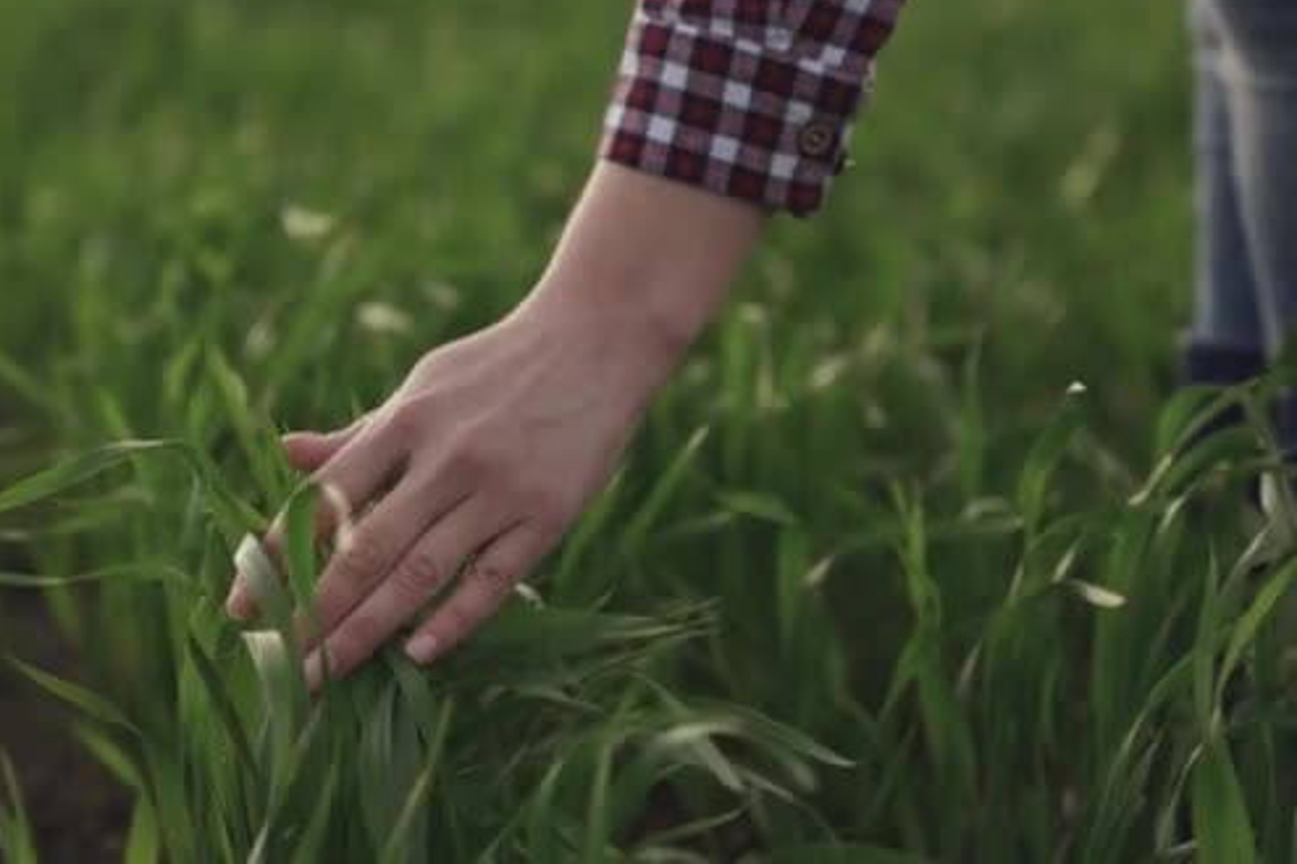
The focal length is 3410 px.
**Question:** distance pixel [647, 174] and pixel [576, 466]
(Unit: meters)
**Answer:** 0.1

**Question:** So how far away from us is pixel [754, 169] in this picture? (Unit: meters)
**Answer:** 1.2

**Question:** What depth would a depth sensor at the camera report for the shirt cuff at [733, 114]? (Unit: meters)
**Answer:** 1.2

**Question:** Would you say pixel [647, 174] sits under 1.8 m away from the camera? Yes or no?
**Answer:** yes

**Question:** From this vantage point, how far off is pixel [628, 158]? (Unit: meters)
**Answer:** 1.2

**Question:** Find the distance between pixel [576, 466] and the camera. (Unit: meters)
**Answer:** 1.2

